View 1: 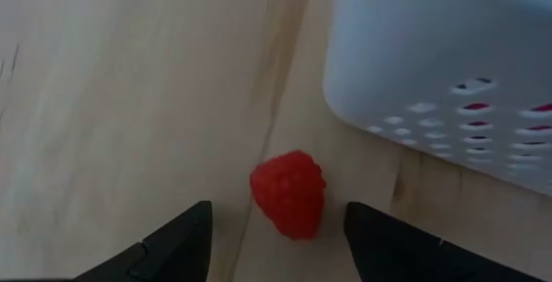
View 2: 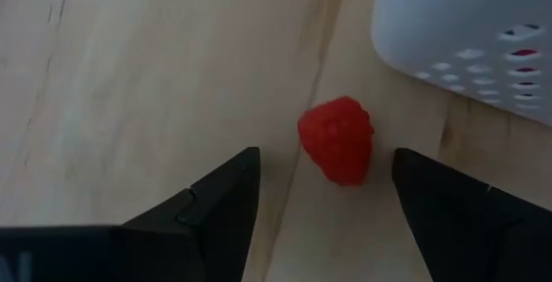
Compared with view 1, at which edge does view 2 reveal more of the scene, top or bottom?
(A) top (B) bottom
B
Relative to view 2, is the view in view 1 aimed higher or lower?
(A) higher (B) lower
A
